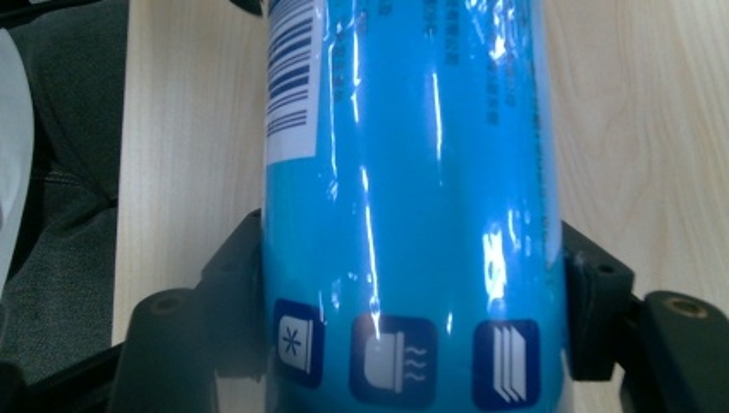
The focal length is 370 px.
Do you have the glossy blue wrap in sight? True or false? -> true
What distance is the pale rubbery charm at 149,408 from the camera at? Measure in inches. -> not in this picture
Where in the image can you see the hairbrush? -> not visible
